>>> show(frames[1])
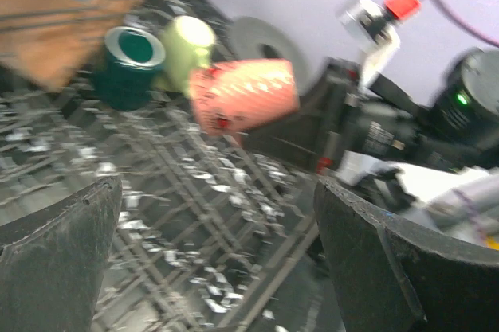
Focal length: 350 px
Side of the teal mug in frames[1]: left.
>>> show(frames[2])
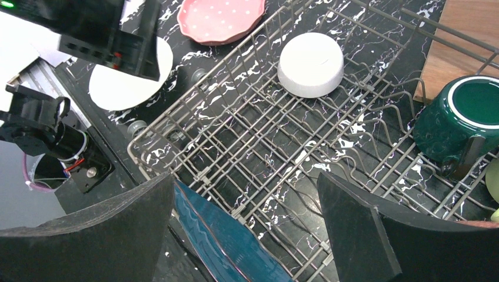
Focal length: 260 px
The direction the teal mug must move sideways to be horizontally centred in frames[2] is left.
